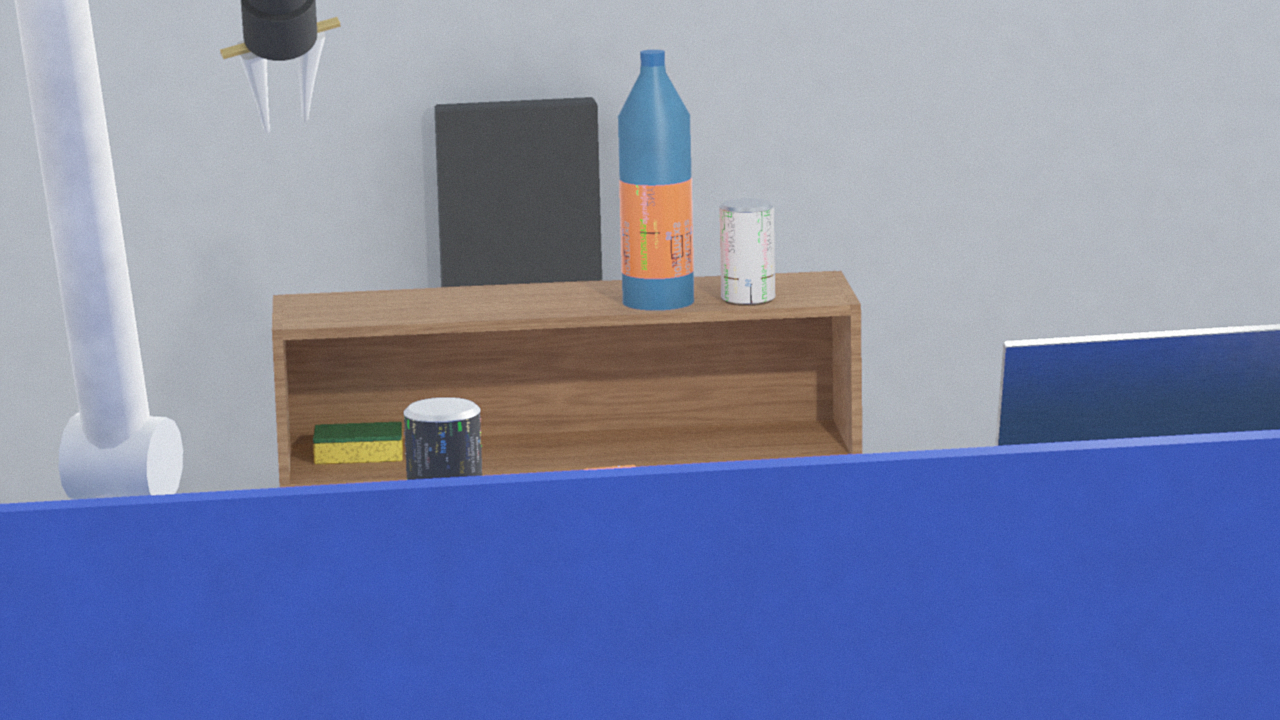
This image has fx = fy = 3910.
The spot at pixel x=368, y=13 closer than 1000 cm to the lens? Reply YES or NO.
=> YES.
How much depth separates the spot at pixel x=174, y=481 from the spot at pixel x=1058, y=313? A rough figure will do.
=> 350 cm.
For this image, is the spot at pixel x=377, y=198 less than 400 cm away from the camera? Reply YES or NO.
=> NO.
